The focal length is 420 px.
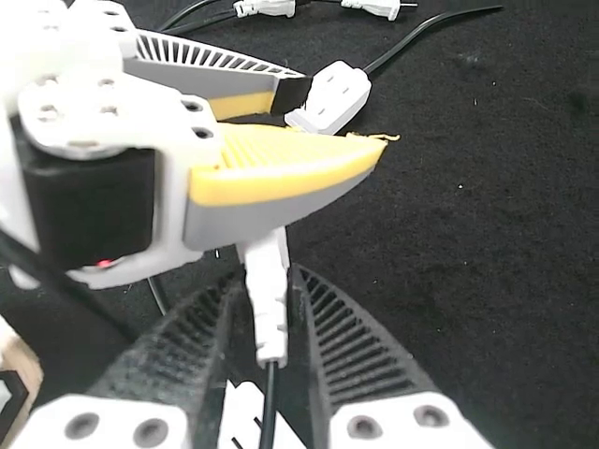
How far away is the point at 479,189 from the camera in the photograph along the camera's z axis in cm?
24.2

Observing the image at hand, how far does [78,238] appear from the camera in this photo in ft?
0.253

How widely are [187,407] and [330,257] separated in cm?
15.4

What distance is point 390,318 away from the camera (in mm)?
215

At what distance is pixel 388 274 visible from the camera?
8.80 inches

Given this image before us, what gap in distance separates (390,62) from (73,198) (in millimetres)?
244

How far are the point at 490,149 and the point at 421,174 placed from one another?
46 millimetres

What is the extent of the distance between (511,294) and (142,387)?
0.655 ft

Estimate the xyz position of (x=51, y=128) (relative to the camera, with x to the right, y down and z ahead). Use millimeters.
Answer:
(-38, -14, 67)

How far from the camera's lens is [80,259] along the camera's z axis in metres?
0.081

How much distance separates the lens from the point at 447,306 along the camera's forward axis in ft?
0.716

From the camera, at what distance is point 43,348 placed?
0.671 feet

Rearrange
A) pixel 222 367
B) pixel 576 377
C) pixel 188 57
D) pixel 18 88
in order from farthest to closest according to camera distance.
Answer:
pixel 576 377, pixel 188 57, pixel 222 367, pixel 18 88

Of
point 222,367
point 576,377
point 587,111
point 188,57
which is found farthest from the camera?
point 587,111

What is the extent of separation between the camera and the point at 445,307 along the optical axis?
21.8cm

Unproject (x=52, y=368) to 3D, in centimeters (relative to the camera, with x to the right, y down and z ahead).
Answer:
(-11.4, 7.1, 20.2)

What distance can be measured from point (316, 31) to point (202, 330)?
0.235 metres

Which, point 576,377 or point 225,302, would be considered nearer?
point 225,302

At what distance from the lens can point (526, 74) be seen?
274mm

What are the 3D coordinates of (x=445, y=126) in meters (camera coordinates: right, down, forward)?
(0.091, -0.055, 0.255)

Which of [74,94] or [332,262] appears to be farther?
[332,262]

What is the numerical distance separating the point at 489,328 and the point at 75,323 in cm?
20.5

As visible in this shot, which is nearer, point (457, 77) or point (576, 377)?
point (576, 377)
